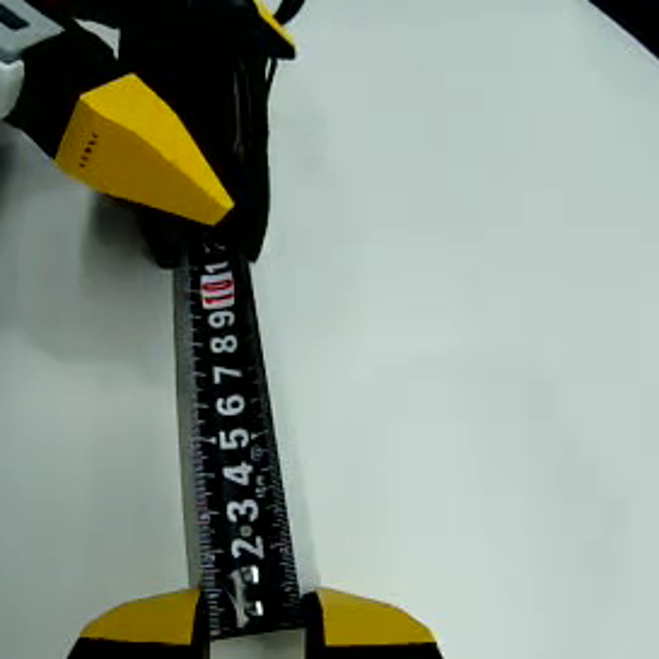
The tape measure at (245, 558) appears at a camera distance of 11.1 centimetres.
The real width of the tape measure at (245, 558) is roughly 2.3 centimetres.
